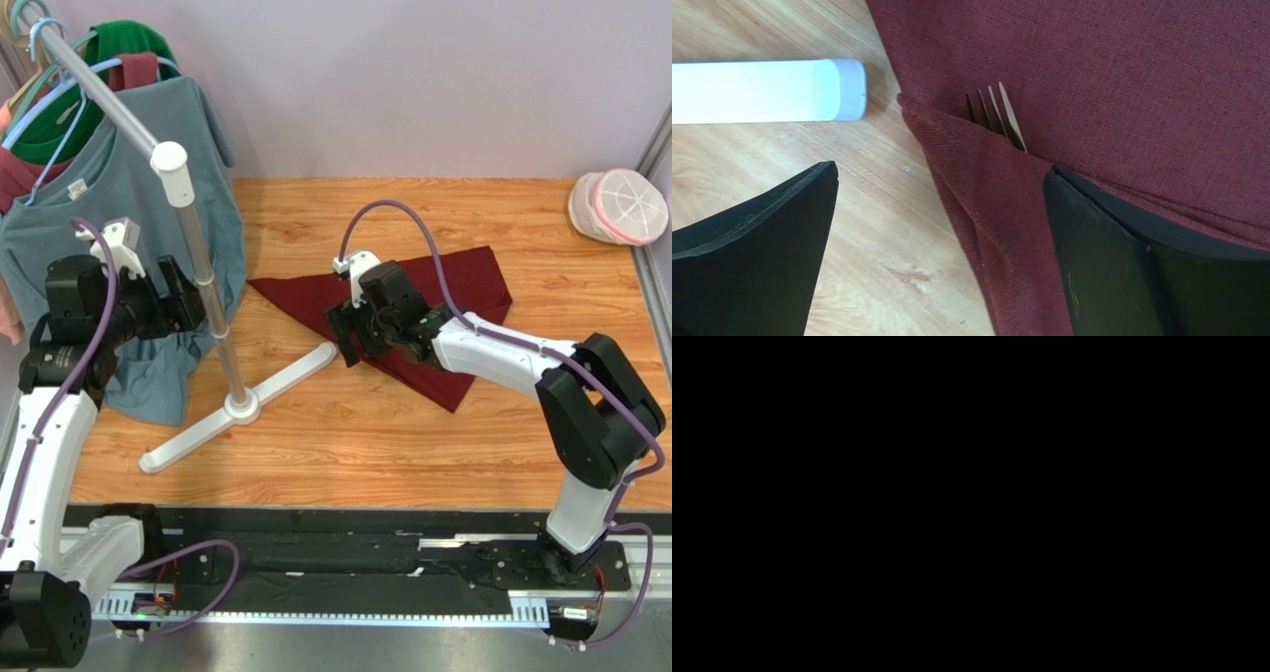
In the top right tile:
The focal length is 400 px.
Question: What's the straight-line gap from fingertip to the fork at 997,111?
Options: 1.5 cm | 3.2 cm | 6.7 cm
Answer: 6.7 cm

